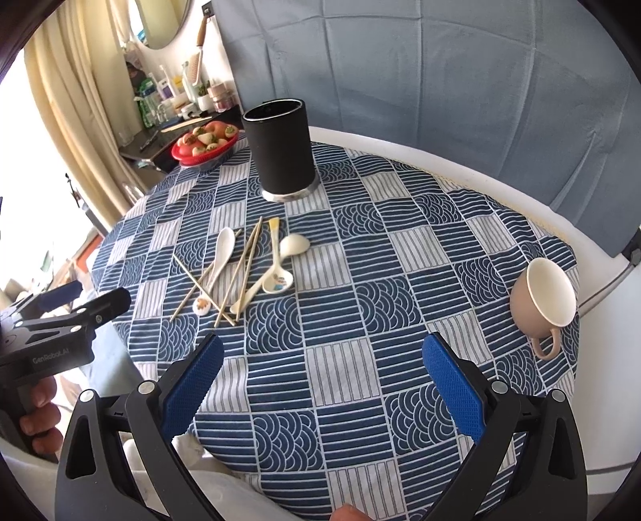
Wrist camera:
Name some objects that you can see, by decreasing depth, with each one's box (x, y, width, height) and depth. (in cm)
1. red apple: [208, 121, 20, 18]; 50.7 cm
2. red apple: [179, 135, 24, 21]; 47.8 cm
3. red fruit bowl: [171, 132, 68, 35]; 47.7 cm
4. white spoon: [193, 227, 43, 89]; 36.4 cm
5. white spoon: [230, 234, 80, 80]; 35.4 cm
6. white spoon: [262, 217, 32, 77]; 33.5 cm
7. black cylindrical container: [243, 99, 76, 103]; 32.7 cm

